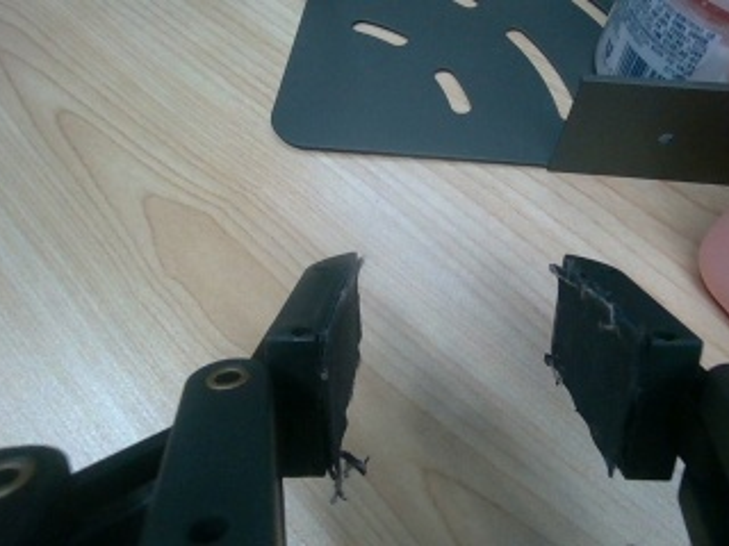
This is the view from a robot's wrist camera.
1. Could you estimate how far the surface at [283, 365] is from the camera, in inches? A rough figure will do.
3 inches.
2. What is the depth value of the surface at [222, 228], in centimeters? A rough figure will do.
17 centimeters.
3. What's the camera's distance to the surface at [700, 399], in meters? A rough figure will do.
0.06 meters.
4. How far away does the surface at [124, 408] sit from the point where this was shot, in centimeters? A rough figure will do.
14 centimeters.
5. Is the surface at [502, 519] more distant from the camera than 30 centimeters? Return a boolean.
False
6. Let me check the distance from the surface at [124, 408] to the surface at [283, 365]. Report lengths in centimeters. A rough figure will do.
9 centimeters.
